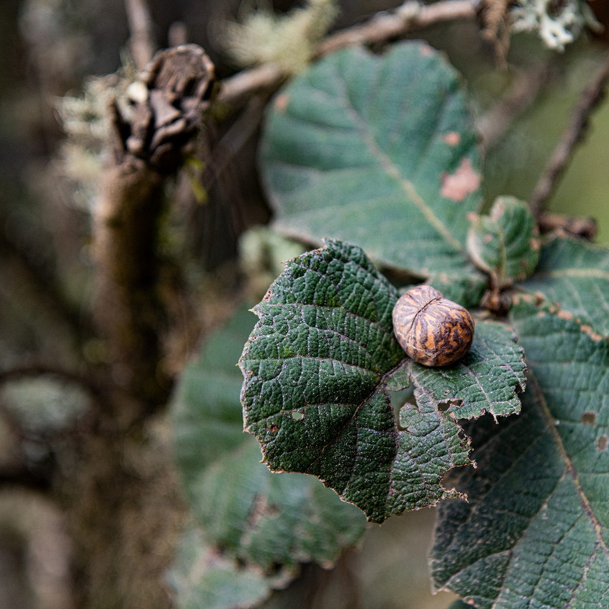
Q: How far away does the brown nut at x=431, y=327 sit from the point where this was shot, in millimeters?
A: 157 millimeters
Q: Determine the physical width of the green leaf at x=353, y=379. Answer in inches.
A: 2.1 inches
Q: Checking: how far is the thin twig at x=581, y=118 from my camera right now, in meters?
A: 0.233 meters
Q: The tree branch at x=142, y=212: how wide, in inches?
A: 0.7 inches
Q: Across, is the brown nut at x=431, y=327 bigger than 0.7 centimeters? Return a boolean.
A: True
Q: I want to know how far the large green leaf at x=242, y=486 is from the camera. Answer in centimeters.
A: 21.0 centimeters
